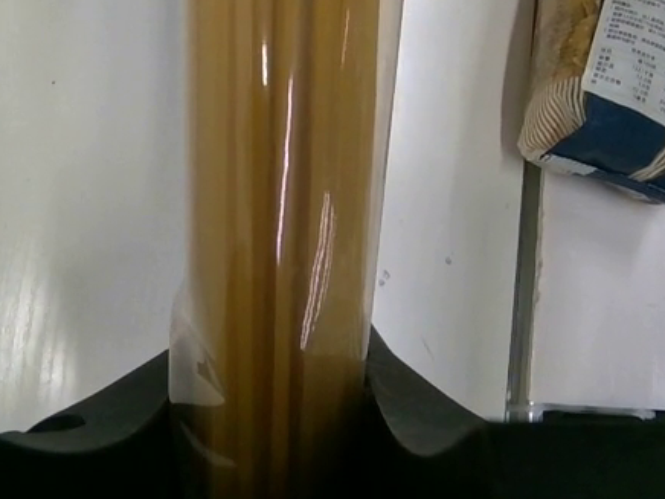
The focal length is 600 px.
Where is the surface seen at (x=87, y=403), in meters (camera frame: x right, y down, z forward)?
(-0.036, 0.022, 0.086)

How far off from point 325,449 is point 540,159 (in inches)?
10.57

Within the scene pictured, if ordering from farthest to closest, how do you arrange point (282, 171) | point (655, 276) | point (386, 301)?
point (655, 276), point (386, 301), point (282, 171)

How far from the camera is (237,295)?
0.08 metres

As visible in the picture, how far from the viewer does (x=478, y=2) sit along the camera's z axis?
13.87 inches

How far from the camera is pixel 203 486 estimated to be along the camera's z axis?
0.08 meters

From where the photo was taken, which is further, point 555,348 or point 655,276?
point 655,276

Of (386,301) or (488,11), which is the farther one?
(488,11)

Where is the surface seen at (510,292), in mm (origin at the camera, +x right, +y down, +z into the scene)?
(102, 25, 348)

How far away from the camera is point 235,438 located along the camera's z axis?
82mm

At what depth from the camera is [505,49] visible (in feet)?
1.17

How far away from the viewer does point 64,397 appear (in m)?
0.26

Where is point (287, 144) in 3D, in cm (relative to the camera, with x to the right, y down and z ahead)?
(-0.6, -1.3, 7.7)

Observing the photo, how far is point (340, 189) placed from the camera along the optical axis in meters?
0.08

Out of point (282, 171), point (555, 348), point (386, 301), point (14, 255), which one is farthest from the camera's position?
point (555, 348)

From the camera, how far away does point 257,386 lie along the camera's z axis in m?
0.08

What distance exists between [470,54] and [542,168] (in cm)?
7.9

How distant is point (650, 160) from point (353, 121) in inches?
10.90

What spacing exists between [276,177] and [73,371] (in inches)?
8.63

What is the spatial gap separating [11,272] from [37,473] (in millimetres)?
237

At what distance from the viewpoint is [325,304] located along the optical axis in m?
0.08

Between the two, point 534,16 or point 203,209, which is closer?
point 203,209

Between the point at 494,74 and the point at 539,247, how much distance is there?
105 millimetres
